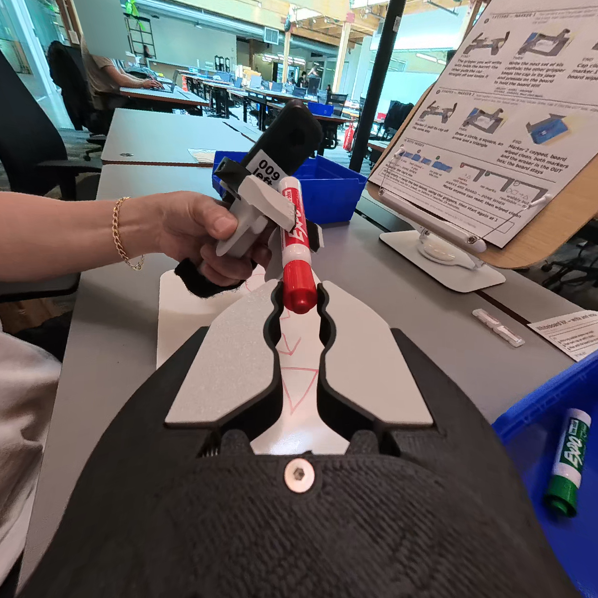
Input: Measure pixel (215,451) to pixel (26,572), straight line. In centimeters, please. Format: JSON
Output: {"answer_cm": 19.5}
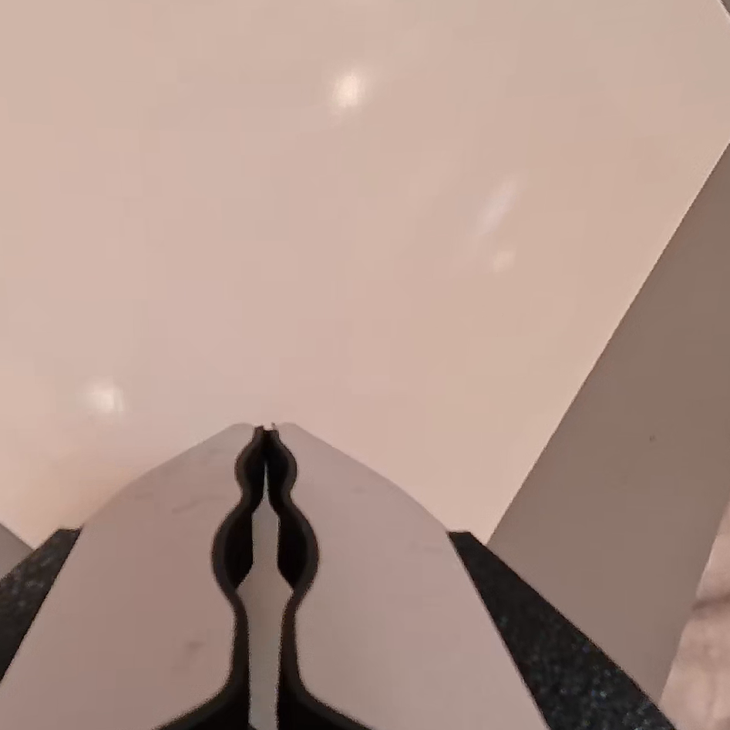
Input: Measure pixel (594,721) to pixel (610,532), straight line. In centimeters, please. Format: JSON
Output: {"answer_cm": 15.1}
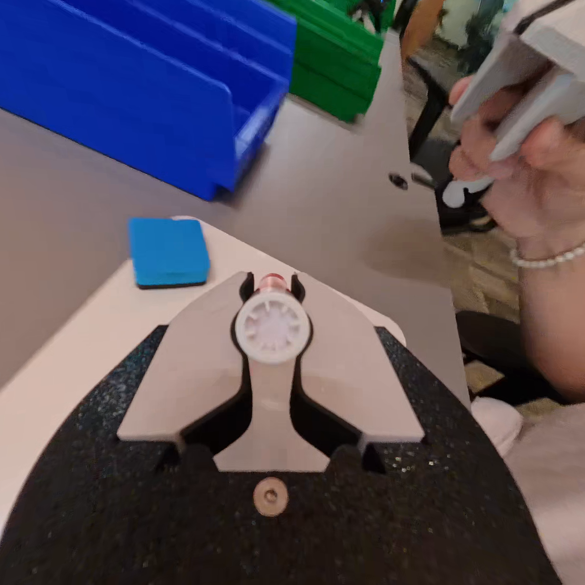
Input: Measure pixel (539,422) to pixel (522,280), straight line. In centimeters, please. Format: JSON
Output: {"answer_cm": 15.1}
